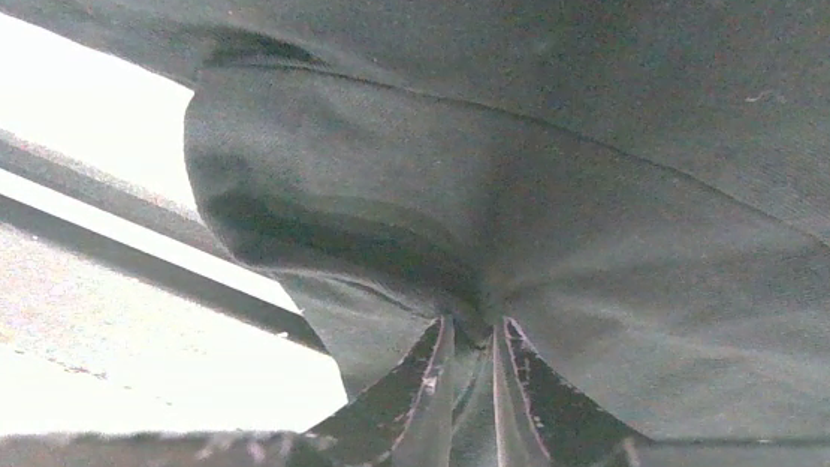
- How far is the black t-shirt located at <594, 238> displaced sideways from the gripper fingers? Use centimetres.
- Right 3.1 cm.
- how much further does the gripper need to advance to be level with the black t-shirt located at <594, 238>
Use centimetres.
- Approx. 1.6 cm.
